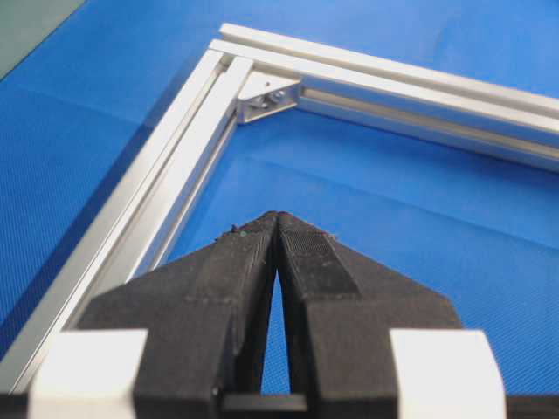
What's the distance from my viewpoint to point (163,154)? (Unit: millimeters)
Estimated at 266 mm.
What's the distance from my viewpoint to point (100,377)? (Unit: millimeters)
Estimated at 64 mm.
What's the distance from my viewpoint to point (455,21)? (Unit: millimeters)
Estimated at 408 mm.
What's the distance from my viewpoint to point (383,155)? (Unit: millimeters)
Estimated at 313 mm.
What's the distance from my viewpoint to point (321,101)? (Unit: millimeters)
Estimated at 324 mm.
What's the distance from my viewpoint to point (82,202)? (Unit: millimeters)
Estimated at 279 mm.
